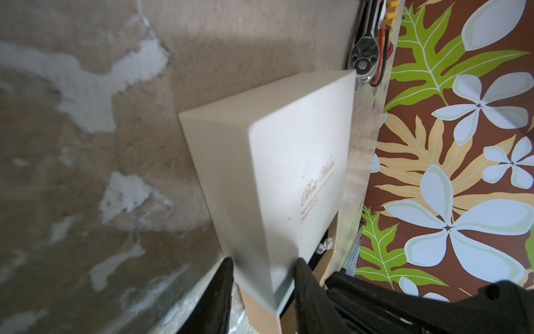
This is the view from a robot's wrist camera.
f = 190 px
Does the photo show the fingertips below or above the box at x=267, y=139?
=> Below.
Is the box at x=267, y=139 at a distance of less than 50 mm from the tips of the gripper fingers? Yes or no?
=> No.
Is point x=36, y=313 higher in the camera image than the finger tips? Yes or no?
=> No.
